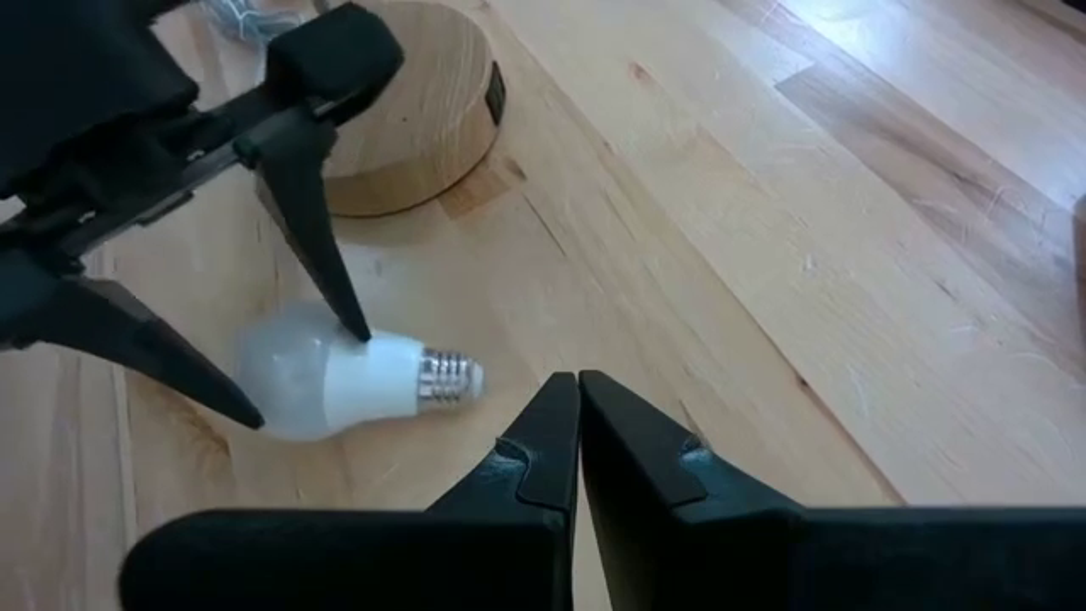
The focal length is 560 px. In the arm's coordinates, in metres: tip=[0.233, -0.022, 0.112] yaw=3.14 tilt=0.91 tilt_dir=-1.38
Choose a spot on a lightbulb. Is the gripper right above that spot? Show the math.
Lightbulb: pixel (340, 382)
Going straight down, the gripper lands at: (643, 501)
Offset right in the image ≈ -0.107 m
Offset up in the image ≈ 0.039 m
Image right, in the arm's axes = (cos(yaw), sin(yaw)) = (cos(3.14), sin(3.14)) = (-1.000, 0.002)
Image up, in the arm's axes = (-sin(yaw), cos(yaw)) = (-0.002, -1.000)
Move = offset right × image right + offset up × image up = -0.107 × (-1.000, 0.002) + 0.039 × (-0.002, -1.000) = (0.107, -0.039) m
Target = tip + move = (0.233, -0.022) + (0.107, -0.039) = (0.340, -0.061) m
Length of the move = √(0.107² + (-0.039)²) = 0.114 m
Lined up (within 0.02 m)? 0.114 ≥ 0.02, so no
